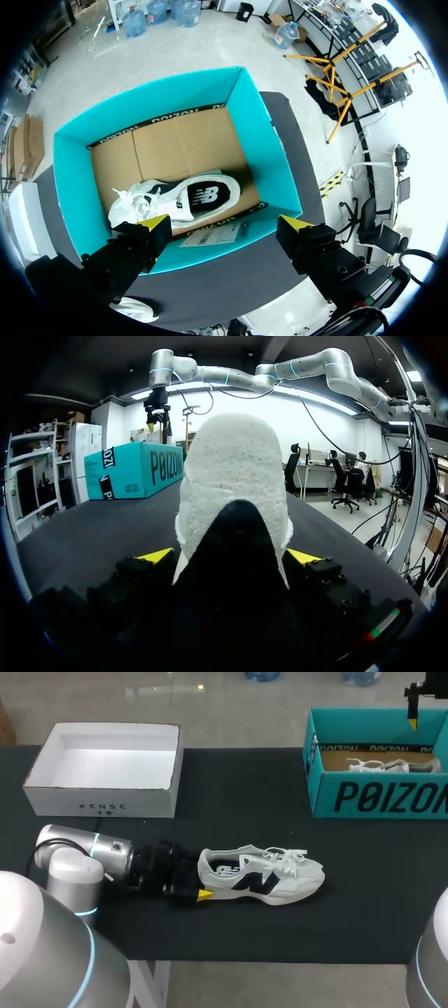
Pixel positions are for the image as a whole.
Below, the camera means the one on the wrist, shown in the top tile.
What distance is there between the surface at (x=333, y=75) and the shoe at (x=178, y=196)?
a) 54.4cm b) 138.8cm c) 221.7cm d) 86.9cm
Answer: c
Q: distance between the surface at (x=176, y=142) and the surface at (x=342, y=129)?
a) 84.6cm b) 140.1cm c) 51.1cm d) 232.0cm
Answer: d
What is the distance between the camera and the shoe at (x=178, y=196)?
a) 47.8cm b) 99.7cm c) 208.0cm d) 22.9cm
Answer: d
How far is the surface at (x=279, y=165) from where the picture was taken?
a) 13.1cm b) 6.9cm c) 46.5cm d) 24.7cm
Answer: d
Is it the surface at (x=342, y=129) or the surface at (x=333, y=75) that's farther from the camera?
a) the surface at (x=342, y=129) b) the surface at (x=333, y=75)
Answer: a
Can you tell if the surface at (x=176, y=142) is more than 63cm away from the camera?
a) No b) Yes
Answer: a
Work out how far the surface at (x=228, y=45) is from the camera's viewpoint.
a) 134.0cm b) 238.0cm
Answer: a
